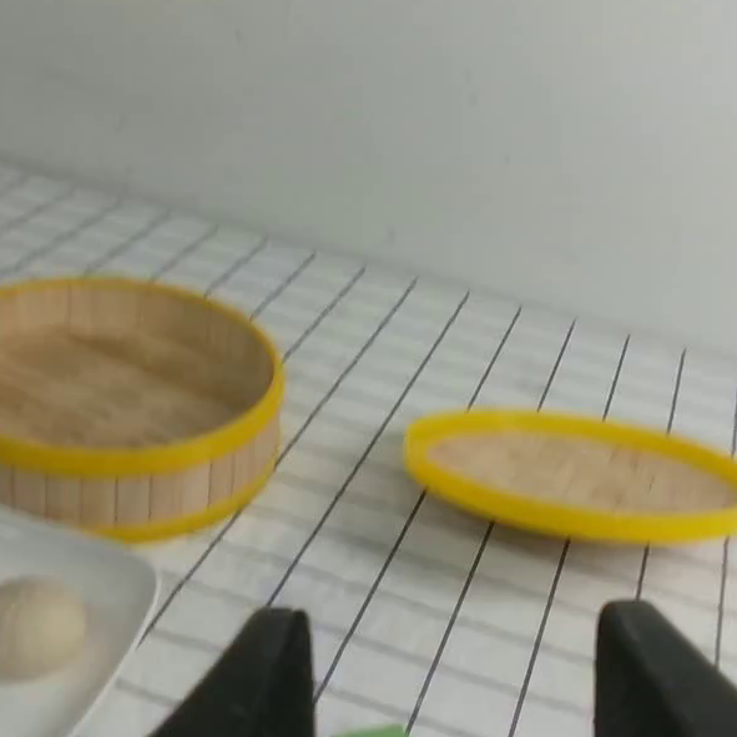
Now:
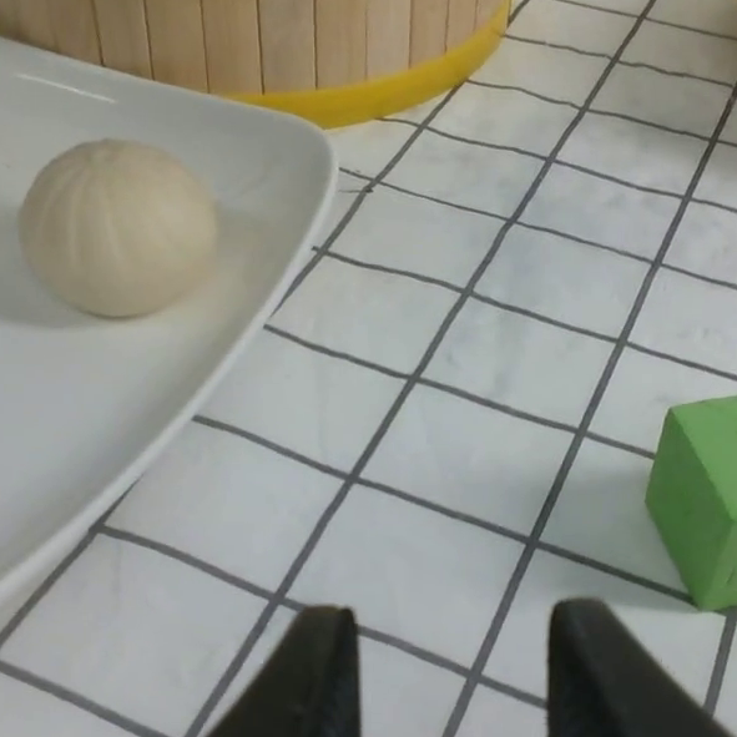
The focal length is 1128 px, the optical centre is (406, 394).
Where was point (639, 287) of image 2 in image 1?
[337, 650]
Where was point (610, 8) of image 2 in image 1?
[338, 459]
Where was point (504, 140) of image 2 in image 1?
[266, 550]
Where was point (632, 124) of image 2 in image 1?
[345, 540]
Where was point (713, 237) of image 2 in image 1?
[385, 617]
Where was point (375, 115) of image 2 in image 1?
[187, 531]
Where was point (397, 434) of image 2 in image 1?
out of view
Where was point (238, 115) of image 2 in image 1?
[101, 546]
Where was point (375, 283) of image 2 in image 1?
[180, 652]
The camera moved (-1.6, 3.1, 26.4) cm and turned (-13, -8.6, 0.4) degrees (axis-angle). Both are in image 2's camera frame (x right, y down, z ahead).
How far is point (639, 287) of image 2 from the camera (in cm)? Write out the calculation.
In image 1: (337, 650)
Lens distortion: small
With the camera's turn undone = (337, 650) rotated by (13, 8.6, -0.4) degrees = (508, 389)
Disparity in x = 508 - 639 = -131 px
Pixels from centre = 508 - 406 = 102 px
Depth = (focal length * move right - pixels from centre * move ahead) / disparity = (1128 * (-1.6) - 102 * 26.4) / (-131) = (-1804.8 - 2692.8) / (-131) = -4497.6 / (-131) = 34.3 cm
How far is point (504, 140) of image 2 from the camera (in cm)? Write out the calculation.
In image 1: (266, 550)
Lens distortion: small
With the camera's turn undone = (266, 550) rotated by (13, 8.6, -0.4) degrees = (437, 293)
Disparity in y = 293 - 140 = 153 px
Pixels from centre = 293 - 394 = -101 px
Depth = (focal length * move down - pixels from centre * move ahead) / disparity = (1128 * 3.1 - (-101) * 26.4) / 153 = (3496.8 - (-2666.4)) / 153 = 6163.2 / 153 = 40.3 cm
